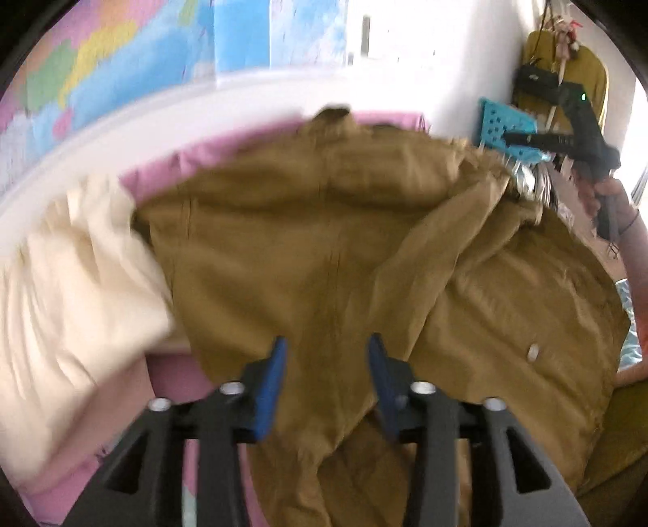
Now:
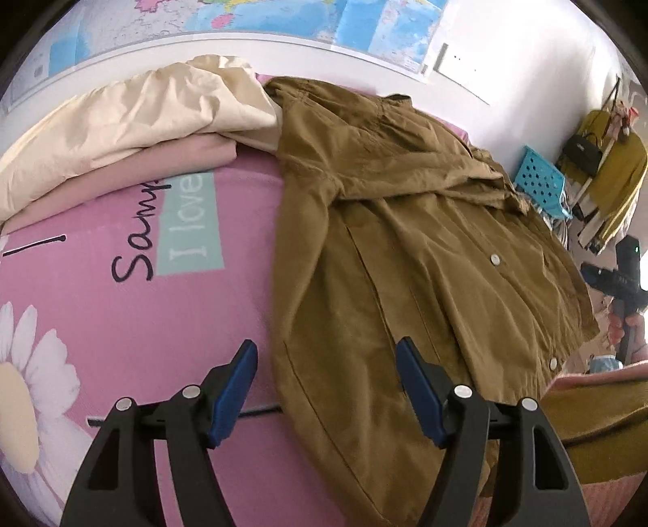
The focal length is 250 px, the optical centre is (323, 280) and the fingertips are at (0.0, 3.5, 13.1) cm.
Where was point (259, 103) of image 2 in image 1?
[133, 291]
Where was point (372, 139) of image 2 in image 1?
[326, 240]
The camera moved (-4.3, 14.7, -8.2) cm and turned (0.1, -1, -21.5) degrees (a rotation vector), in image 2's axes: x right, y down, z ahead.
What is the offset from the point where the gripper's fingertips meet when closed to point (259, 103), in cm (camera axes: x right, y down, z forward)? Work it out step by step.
Same point in image 1: (133, 291)
Lens distortion: too large to triangulate
Depth by eye ≈ 21.6 cm
Right of the camera ≈ -7.0 cm
Down from the camera ≈ -19.4 cm
From the fingertips = (right, down, depth) - fingertips = (-7.0, -19.4, 21.6) - (0.0, 3.5, 13.1) = (-7.0, -22.9, 8.5) cm
Is that point where the fingertips would close? no
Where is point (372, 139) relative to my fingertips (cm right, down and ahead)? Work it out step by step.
Same point in image 1: (326, 240)
Lens distortion: too large to triangulate
Depth by eye ≈ 26.4 cm
Right of the camera ≈ 5.9 cm
Down from the camera ≈ -17.1 cm
From the fingertips = (right, down, depth) - fingertips = (5.9, -17.1, 26.4) - (0.0, 3.5, 13.1) = (5.9, -20.6, 13.3) cm
Is that point where the fingertips would close? no
